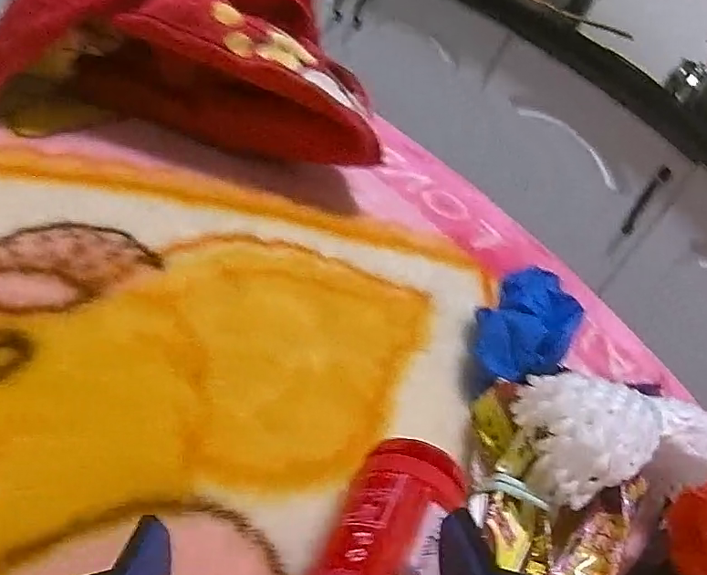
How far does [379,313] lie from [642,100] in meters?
0.729

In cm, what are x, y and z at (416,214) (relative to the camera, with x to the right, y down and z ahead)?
(4.1, -4.9, 36.5)

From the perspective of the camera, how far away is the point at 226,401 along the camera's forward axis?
0.179m

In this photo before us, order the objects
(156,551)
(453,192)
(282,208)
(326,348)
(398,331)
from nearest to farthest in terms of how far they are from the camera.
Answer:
(156,551)
(326,348)
(398,331)
(282,208)
(453,192)

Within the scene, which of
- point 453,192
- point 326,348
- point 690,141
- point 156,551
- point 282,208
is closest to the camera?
point 156,551

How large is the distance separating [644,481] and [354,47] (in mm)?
1160

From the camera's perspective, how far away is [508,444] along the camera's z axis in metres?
0.189

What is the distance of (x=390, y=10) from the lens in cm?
109.4

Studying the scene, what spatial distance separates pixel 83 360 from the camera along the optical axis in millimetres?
165

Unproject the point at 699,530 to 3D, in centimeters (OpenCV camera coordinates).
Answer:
(12.2, 7.6, 15.3)

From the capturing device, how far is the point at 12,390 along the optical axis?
0.144m

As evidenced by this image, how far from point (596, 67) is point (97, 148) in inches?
31.45

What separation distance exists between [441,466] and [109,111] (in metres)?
0.280

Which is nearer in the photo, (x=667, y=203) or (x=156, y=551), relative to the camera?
(x=156, y=551)

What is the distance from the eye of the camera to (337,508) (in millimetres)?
165

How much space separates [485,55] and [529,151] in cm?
20.3

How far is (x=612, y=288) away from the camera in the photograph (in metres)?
0.838

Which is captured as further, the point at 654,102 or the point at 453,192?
the point at 654,102

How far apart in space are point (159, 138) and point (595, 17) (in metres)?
1.391

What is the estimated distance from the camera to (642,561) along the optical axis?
0.190 metres

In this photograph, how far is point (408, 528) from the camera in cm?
13.4

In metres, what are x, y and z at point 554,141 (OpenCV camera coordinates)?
(0.336, -0.253, 0.885)

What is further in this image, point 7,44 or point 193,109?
point 193,109
